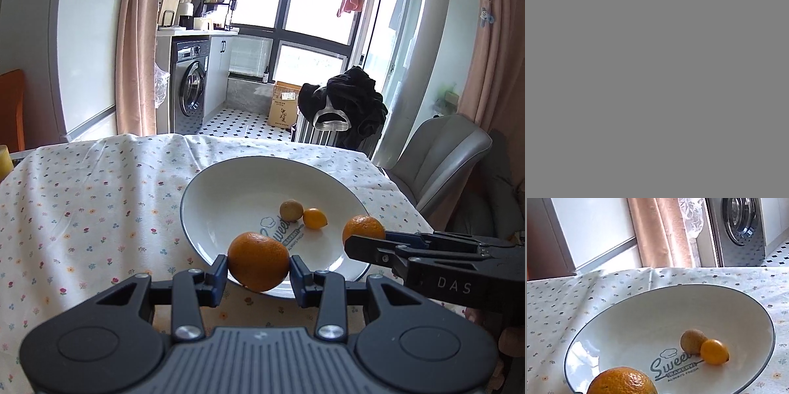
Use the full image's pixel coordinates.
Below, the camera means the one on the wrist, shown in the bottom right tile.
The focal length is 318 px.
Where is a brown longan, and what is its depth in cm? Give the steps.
Location: (694, 341)
Edge pixels: (686, 353), (698, 330)
Size in pixels = √((698 - 686)² + (353 - 330)²) = 26 px
Actual size ≈ 2.7 cm
Distance = focal length · actual size / size in pixels = 318 · 2.7 / 26 = 33.0 cm
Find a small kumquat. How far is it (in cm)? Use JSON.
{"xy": [715, 352], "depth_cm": 29.3}
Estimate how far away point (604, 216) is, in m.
1.182
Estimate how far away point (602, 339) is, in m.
0.362
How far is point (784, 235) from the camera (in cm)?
227.3
